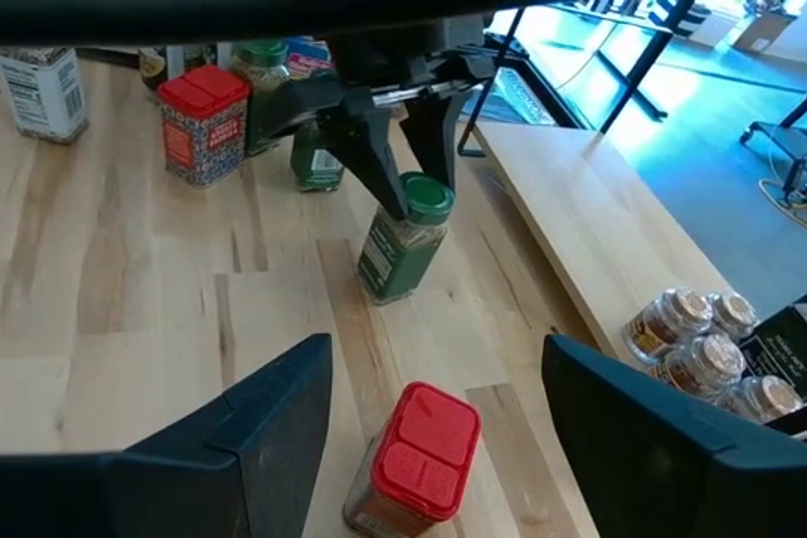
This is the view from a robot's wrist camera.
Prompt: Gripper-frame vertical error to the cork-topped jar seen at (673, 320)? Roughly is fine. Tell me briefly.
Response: Move 10 cm down.

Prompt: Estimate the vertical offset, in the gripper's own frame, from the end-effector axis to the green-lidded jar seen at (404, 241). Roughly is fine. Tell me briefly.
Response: Move the gripper 5 cm down.

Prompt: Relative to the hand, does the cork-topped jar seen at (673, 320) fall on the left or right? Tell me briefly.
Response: Hmm, right.

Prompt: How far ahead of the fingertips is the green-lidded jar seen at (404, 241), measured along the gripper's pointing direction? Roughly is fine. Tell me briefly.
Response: 24 cm more.

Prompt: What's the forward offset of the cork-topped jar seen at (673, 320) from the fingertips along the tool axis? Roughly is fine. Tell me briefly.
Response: It's 23 cm.

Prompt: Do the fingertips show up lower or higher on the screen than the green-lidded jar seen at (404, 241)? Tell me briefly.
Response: The fingertips are lower in the photo.

